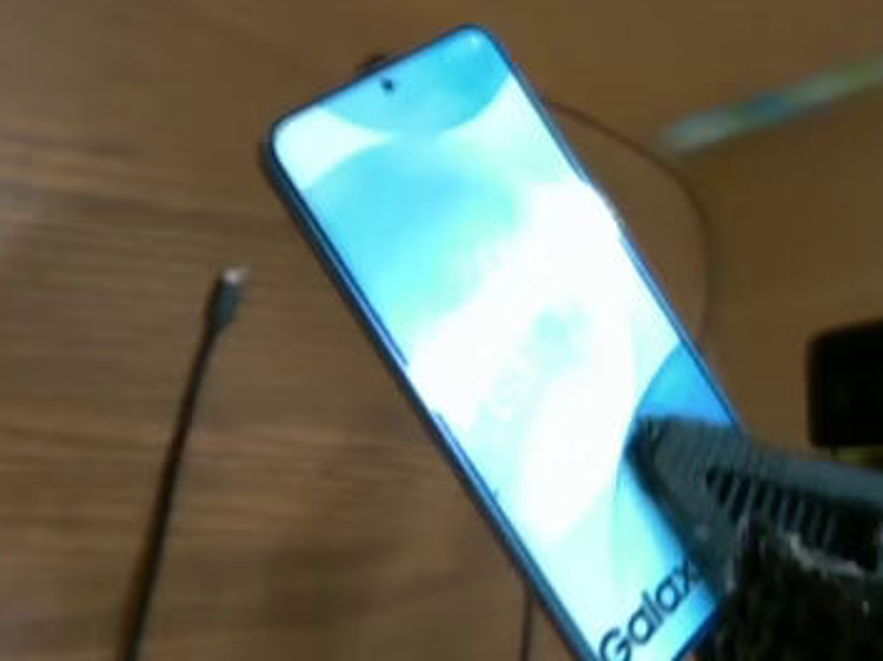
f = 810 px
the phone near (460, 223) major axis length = 15.7 cm
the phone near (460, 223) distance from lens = 19.5 cm
